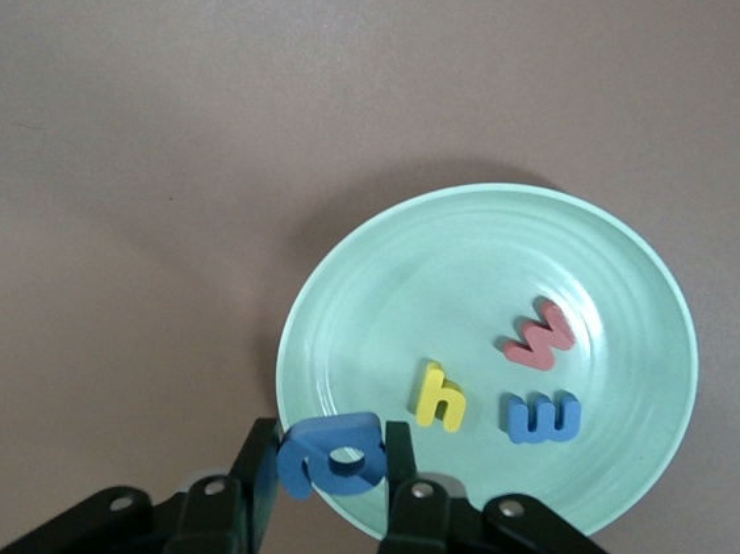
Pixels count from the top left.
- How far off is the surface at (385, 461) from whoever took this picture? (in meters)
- The surface at (385, 461) sits about 0.148 m away.
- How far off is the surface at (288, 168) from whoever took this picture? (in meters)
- The surface at (288, 168) sits about 0.247 m away.
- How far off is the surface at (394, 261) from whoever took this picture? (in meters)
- The surface at (394, 261) sits about 0.251 m away.
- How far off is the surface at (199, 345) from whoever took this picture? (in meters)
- The surface at (199, 345) sits about 0.273 m away.
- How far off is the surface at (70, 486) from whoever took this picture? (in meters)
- The surface at (70, 486) sits about 0.299 m away.
